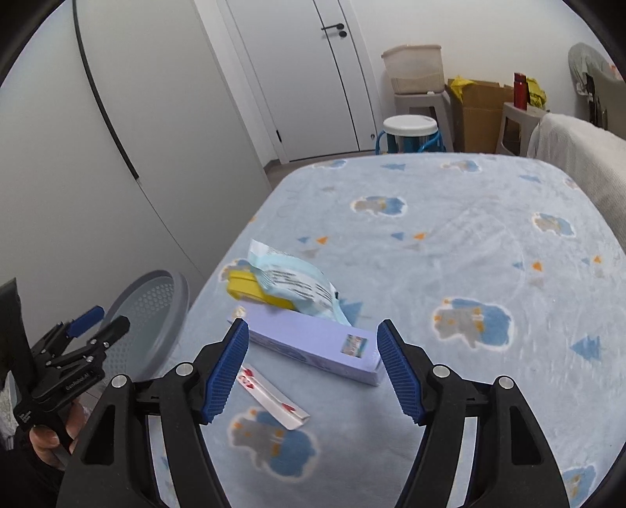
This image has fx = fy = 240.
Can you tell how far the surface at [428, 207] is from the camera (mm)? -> It's roughly 321 mm from the lens.
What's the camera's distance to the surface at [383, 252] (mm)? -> About 285 mm.
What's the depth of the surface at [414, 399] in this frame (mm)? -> Roughly 65 mm.
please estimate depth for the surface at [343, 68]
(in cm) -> Estimated at 121.9 cm.
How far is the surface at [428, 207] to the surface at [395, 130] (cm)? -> roughly 76.2 cm
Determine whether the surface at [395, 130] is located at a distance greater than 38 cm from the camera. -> yes
